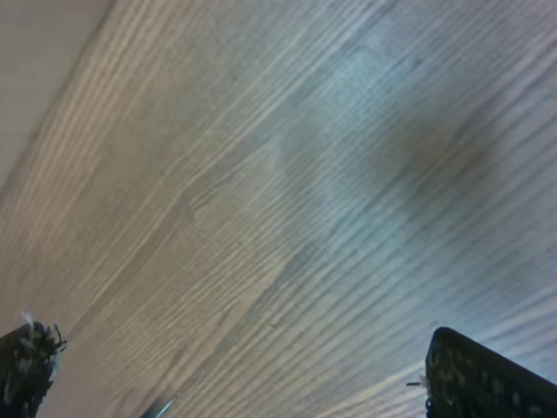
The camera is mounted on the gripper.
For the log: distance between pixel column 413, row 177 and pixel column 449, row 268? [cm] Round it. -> About 7 centimeters apart.
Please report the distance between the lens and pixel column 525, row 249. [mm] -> Looks like 258 millimeters.
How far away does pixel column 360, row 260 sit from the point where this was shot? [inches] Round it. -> Maybe 11 inches.
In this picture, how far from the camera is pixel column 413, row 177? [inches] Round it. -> 11 inches.
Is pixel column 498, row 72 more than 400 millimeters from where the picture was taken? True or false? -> false
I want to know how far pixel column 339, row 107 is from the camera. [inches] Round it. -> Around 11 inches.
